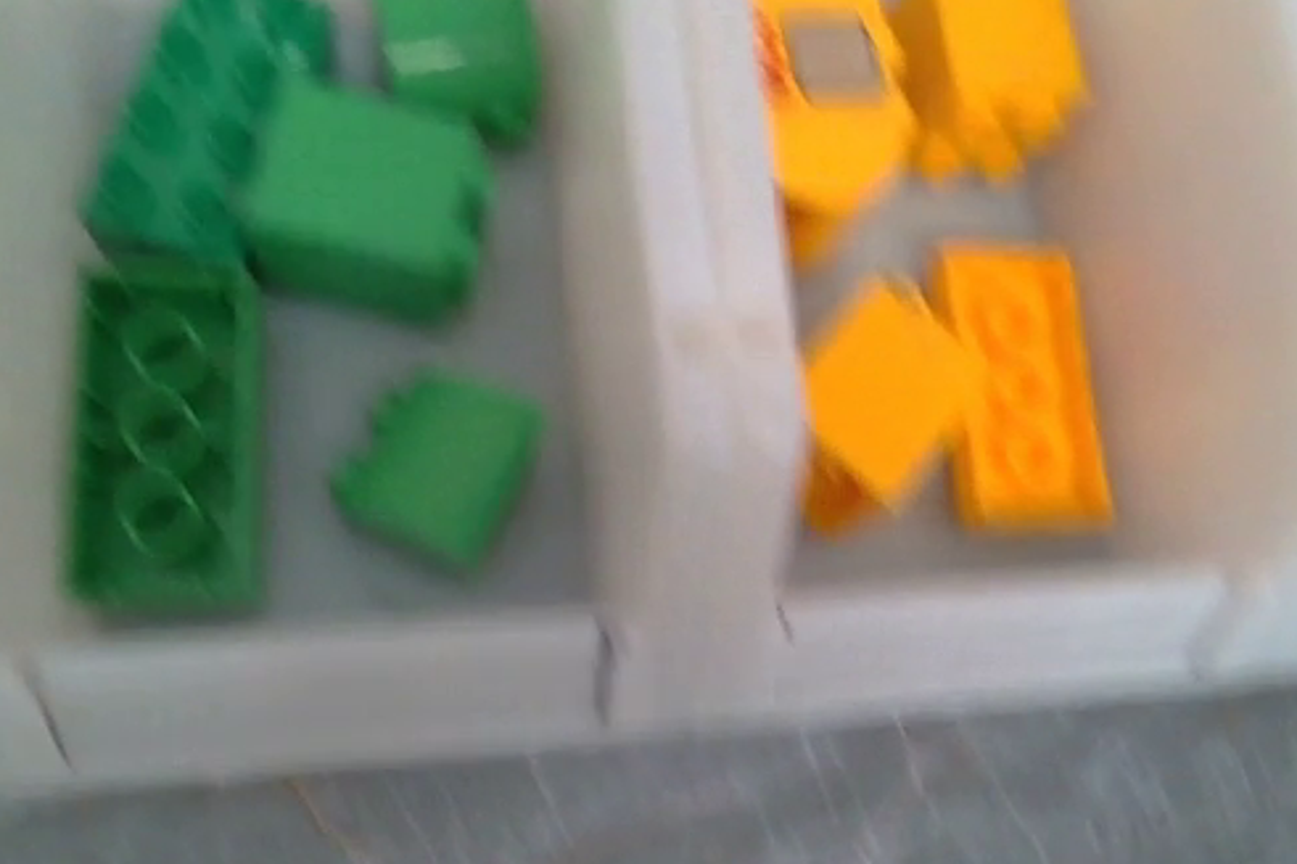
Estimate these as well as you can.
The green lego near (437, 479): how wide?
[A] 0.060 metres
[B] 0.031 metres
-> [B] 0.031 metres
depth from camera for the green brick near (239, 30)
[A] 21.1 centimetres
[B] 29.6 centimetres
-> [A] 21.1 centimetres
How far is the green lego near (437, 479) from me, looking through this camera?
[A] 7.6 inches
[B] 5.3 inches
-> [A] 7.6 inches
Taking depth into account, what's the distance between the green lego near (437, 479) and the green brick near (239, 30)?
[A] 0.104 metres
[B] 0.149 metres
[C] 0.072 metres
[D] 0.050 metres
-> [A] 0.104 metres
